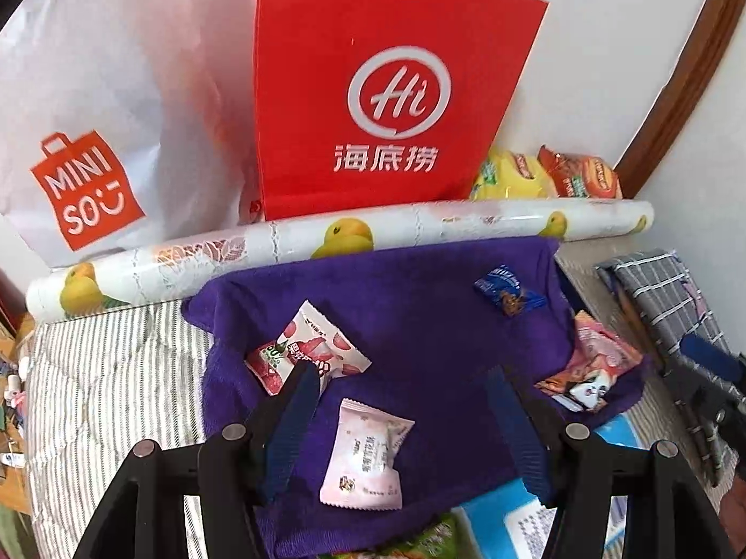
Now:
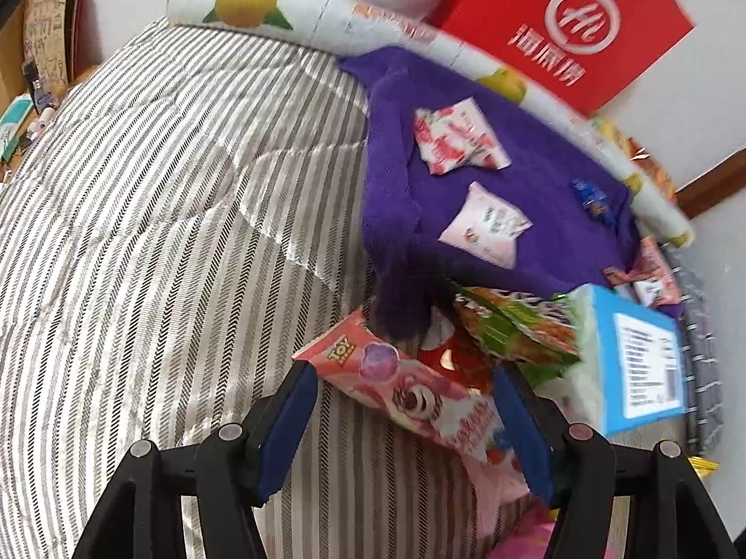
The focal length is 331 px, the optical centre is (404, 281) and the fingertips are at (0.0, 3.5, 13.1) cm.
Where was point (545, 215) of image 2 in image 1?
[442, 370]
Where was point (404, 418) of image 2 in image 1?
out of view
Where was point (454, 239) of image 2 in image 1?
[331, 494]
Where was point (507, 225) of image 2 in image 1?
[377, 456]
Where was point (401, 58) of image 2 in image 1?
[223, 292]
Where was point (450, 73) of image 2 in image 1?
[280, 268]
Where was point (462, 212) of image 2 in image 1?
[333, 457]
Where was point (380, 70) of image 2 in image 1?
[212, 316]
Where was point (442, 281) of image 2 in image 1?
[319, 558]
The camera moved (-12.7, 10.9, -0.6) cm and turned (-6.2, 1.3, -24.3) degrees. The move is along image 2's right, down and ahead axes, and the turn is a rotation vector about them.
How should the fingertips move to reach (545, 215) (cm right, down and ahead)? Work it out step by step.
In image 1: (442, 370)
Lens distortion: too large to triangulate
Depth ≈ 27.4 cm
Right of the camera ≈ 12.7 cm
Down from the camera ≈ -6.0 cm
Offset = (right, down, depth) − fingertips = (12.7, -6.0, 27.4) − (0.0, 3.5, 13.1) = (12.7, -9.5, 14.3) cm
Between the fingers? no
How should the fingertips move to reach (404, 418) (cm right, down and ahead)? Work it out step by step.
In image 1: out of view, so can't triangulate
Depth ≈ 12.0 cm
Right of the camera ≈ 0.0 cm
Down from the camera ≈ 5.3 cm
Offset = (right, down, depth) − fingertips = (0.0, 5.3, 12.0) − (0.0, 3.5, 13.1) = (0.0, 1.8, -1.1) cm
Between the fingers? maybe
